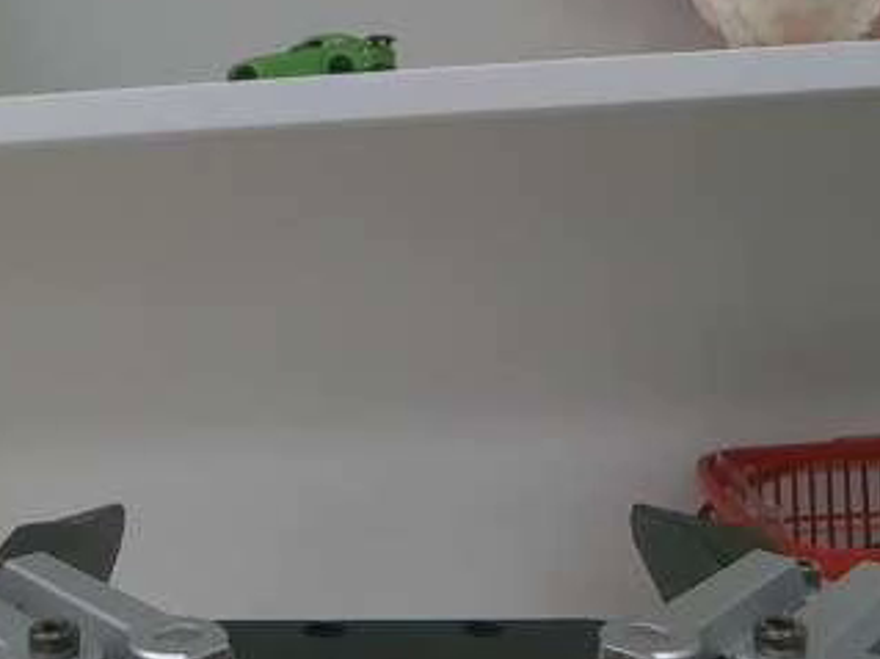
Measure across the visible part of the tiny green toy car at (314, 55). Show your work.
Physical span ≈ 7.3 cm
Opposite edges: (245, 61), (396, 49)
Apparent span = √((396 - 245)² + (61 - 49)²) = 151 px
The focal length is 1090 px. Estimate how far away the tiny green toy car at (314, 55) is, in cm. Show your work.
Distance from the camera = focal length · physical span / apparent span = 1090 · 7.3 / 151 = 52.7 cm
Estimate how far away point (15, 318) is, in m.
0.68
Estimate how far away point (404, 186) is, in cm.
66.5
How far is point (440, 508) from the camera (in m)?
0.69
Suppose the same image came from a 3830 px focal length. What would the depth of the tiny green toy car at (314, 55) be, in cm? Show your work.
Distance from the camera = focal length · physical span / apparent span = 3830 · 7.3 / 151 = 185.2 cm
